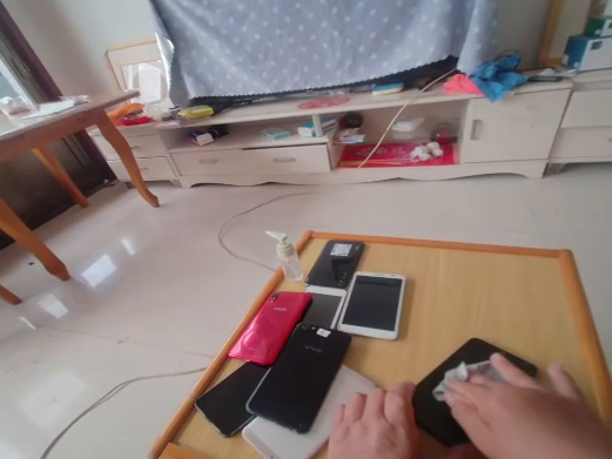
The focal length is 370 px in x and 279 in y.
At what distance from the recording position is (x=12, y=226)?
1405mm

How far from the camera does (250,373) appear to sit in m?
0.47

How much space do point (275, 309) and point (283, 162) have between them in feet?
4.72

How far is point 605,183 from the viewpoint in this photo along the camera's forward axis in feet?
5.63

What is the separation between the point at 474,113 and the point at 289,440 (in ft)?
5.63

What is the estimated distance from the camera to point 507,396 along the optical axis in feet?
1.11

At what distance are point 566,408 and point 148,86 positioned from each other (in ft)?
17.21

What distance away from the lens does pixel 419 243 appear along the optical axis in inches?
28.25

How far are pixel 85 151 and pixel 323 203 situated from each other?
181.0cm

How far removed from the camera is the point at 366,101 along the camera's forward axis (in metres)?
1.78

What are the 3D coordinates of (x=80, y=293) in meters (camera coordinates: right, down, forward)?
(-1.047, 0.395, 1.621)

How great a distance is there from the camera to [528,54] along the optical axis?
1.76 metres

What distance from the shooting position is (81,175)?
2519 mm

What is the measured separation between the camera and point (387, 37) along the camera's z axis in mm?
1584

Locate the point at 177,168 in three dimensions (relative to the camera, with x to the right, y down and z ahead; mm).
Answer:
(-776, -482, 2161)

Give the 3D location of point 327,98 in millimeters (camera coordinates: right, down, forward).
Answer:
(91, -835, 1828)
